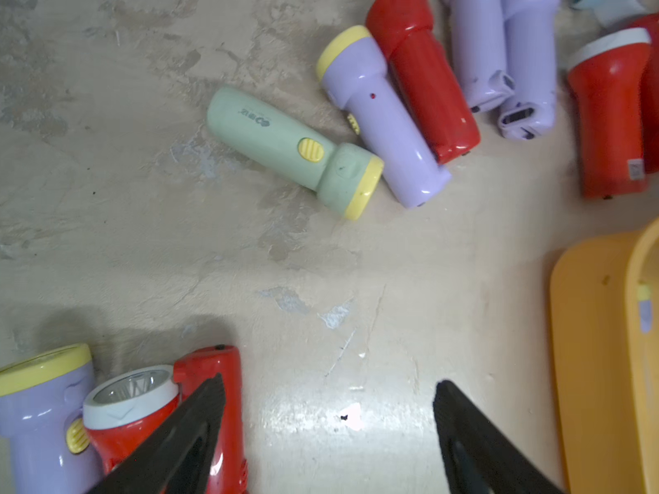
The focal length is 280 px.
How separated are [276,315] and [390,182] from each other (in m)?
0.126

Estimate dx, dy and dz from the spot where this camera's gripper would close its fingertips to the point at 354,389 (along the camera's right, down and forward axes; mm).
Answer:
(17, 52, 113)

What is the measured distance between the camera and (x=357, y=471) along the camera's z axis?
0.676ft

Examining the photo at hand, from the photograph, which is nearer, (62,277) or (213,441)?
(213,441)

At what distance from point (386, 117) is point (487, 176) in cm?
10.6

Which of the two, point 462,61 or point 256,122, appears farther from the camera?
point 462,61

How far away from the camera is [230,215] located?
21.0 cm

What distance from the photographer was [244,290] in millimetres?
207

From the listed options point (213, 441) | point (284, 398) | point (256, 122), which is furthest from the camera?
point (284, 398)

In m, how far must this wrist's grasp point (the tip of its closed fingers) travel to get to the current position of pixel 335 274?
0.121

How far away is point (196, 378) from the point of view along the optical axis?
0.170 m

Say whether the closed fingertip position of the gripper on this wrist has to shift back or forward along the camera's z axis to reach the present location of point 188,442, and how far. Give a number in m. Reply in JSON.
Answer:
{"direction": "back", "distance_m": 0.022}

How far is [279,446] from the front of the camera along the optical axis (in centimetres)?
20.2

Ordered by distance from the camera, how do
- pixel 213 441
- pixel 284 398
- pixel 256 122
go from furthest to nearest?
pixel 284 398
pixel 256 122
pixel 213 441

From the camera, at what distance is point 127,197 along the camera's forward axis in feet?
0.668

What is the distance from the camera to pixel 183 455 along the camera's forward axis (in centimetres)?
7.2

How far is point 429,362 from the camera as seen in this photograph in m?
0.217

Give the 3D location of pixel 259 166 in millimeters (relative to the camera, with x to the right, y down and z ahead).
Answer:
(-54, -59, 215)

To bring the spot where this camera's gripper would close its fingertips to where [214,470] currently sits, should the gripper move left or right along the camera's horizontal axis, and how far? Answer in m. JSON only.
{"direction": "left", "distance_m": 0.067}

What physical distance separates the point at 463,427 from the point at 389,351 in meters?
0.141

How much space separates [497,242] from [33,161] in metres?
0.357

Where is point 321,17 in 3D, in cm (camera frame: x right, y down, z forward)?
(-0.7, -18.0, 22.7)

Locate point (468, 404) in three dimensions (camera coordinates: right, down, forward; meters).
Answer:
(0.039, 0.041, 0.078)

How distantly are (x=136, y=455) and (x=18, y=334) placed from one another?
0.686 ft

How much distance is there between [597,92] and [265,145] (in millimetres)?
272

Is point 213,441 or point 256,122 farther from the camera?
point 256,122

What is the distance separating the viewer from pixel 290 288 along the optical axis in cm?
21.0
